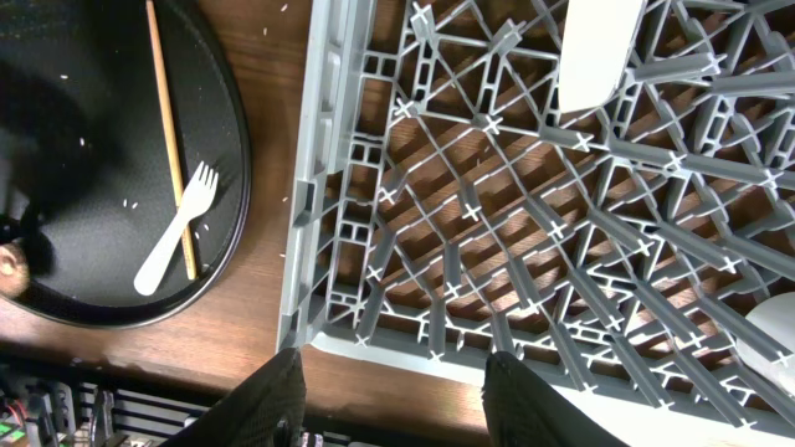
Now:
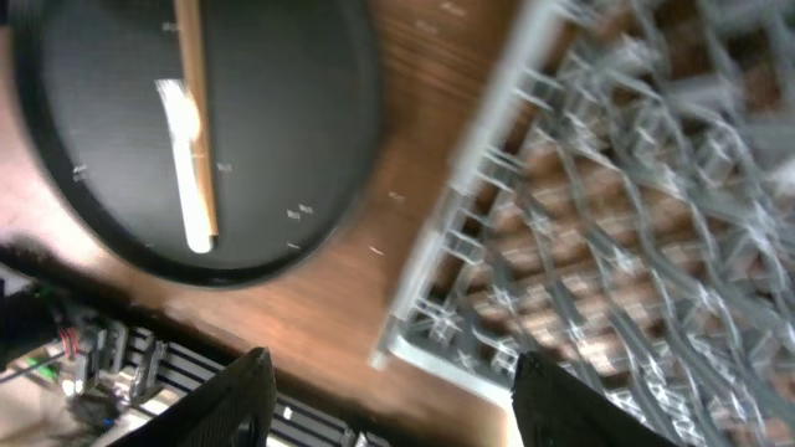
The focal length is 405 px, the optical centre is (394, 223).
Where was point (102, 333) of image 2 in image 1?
[47, 397]
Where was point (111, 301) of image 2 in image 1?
[53, 363]
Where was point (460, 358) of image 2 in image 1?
[384, 340]
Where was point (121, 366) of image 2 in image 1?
[77, 424]
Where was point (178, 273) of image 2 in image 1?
[107, 321]
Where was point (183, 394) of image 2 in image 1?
[144, 435]
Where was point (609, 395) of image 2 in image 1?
[531, 342]
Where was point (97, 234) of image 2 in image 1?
[19, 301]
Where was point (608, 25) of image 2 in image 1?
out of view
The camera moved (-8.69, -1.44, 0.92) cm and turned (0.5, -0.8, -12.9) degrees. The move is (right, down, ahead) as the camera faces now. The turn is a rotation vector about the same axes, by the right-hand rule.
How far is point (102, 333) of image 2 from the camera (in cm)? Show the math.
In image 1: (47, 397)
Lens distortion: small
With the camera's turn undone = (47, 397) rotated by (-0.5, 0.8, 12.9) degrees = (26, 318)
Disparity in x = 26 - 102 = -76 px
Pixels from centre = 26 - 394 = -368 px
Depth = (focal length × move right - pixels from centre × move ahead) / disparity = (405 × (-8.69) - (-368) × 0.92) / (-76) = (-3519.45 - (-338.56)) / (-76) = -3180.89 / (-76) = 41.9 cm
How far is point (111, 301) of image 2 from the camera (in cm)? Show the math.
In image 1: (53, 363)
Lens distortion: small
With the camera's turn undone = (53, 363) rotated by (-0.5, 0.8, 12.9) degrees = (39, 287)
Disparity in x = 39 - 111 = -72 px
Pixels from centre = 39 - 394 = -355 px
Depth = (focal length × move right - pixels from centre × move ahead) / disparity = (405 × (-8.69) - (-355) × 0.92) / (-72) = (-3519.45 - (-326.6)) / (-72) = -3192.85 / (-72) = 44.3 cm
